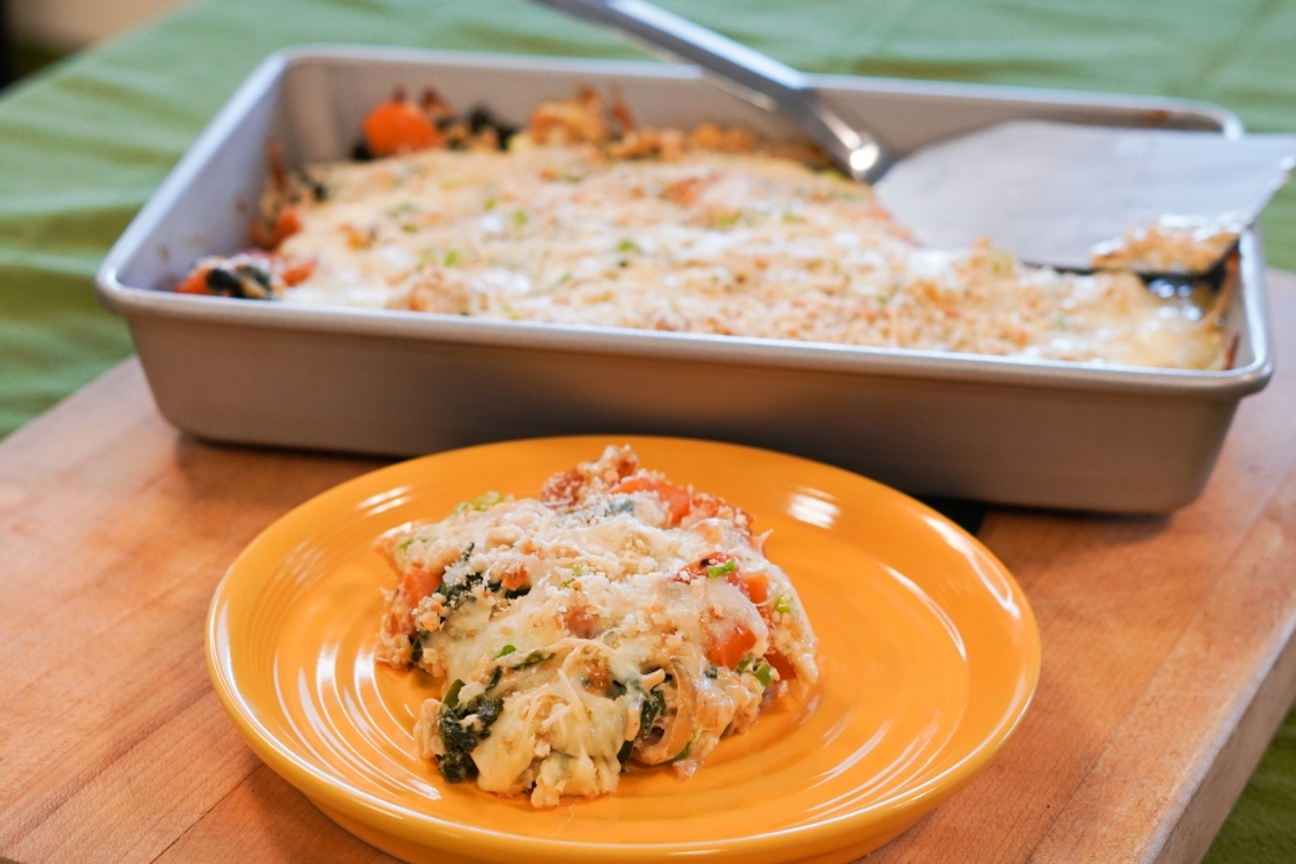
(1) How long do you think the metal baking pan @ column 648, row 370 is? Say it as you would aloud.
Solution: Three hundred thirty-five millimetres.
